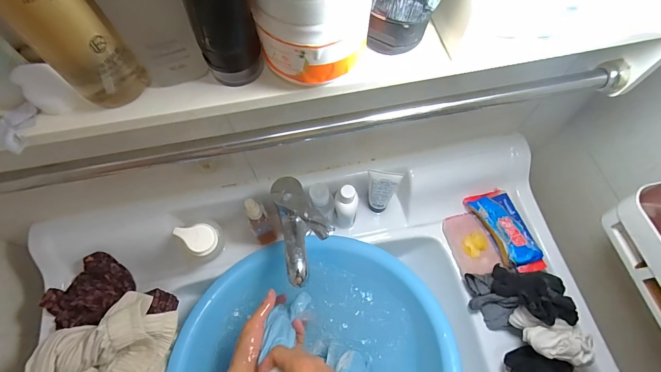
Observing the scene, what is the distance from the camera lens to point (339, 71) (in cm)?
22.0

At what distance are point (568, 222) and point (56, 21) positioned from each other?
743 millimetres

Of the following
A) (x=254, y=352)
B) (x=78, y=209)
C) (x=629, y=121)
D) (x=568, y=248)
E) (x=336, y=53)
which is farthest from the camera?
(x=568, y=248)

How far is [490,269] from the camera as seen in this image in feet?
1.782

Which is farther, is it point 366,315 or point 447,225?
point 447,225

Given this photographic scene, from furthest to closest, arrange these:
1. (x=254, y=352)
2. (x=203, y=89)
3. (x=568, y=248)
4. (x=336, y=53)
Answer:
(x=568, y=248) → (x=254, y=352) → (x=203, y=89) → (x=336, y=53)

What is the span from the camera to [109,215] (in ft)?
1.808

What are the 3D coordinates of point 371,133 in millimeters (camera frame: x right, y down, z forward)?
(67, -85, 544)

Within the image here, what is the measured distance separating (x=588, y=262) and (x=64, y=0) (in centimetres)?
77.0

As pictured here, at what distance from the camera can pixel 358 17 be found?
0.204 m

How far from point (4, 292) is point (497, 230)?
82.1cm

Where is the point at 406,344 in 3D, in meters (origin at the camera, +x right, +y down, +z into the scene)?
(0.118, 0.245, 0.516)

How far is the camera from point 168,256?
540 mm

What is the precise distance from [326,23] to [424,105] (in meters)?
0.158

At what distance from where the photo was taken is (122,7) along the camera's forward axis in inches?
7.16

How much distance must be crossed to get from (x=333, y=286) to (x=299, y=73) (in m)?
0.412

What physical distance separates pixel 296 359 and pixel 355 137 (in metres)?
0.334

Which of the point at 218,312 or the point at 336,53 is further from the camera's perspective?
the point at 218,312

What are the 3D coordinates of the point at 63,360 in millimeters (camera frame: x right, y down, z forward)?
(-338, 221, 422)

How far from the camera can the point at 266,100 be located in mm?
237

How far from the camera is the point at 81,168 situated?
0.298 meters

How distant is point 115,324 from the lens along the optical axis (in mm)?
427

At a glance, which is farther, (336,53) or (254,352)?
(254,352)
